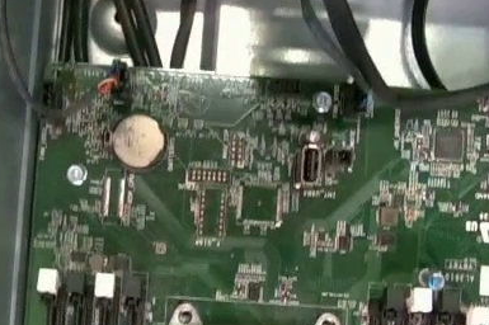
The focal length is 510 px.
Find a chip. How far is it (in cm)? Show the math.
Pixel: (447, 137)
Endpoints: (448, 128), (448, 160)
Apparent span = 160 - 128 = 32 px
True span: about 1.3 cm
Depth = focal length * true span / apparent span = 510 * 1.3 / 32 = 20.7 cm
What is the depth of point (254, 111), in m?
0.199
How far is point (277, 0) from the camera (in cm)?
21.5
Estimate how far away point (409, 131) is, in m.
0.200
